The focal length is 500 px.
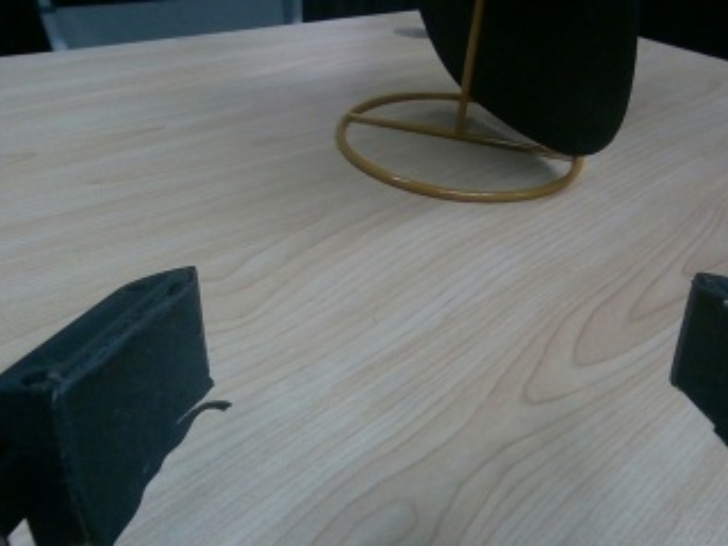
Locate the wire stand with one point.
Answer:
[458, 146]

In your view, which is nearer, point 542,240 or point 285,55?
point 542,240

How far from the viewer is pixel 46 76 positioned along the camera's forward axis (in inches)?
15.41

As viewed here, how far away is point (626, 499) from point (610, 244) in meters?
0.135

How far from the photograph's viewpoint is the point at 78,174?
10.82 inches

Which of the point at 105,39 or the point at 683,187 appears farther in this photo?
the point at 105,39

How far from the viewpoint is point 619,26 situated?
20.0 cm

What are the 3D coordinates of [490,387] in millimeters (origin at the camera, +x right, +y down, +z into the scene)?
(43, 39, 167)

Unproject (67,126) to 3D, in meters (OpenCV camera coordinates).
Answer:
(-0.186, -0.092, 0.320)

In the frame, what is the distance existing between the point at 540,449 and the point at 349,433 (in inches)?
2.33

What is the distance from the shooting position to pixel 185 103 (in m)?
0.356

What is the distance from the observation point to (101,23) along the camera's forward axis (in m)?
1.486

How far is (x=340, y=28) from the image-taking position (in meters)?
0.545

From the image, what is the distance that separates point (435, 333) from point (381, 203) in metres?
0.095

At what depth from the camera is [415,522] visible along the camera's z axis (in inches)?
5.17

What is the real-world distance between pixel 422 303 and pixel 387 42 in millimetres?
400

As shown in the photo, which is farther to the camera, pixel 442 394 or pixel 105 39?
pixel 105 39

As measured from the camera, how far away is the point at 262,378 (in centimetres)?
16.9
